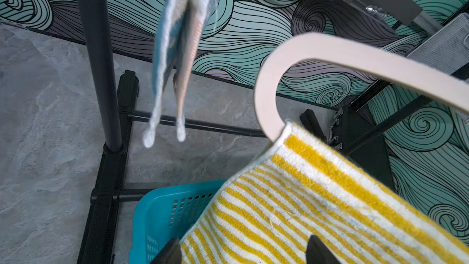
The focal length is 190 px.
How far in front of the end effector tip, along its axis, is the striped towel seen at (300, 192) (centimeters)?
5.3
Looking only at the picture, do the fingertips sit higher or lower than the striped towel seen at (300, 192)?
lower
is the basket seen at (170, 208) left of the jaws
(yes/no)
yes
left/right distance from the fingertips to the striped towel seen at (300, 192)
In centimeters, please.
right 4.6
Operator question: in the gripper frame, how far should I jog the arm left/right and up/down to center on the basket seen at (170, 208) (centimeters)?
left 10.8 / down 12.5
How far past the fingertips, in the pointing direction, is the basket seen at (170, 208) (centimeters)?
13.8
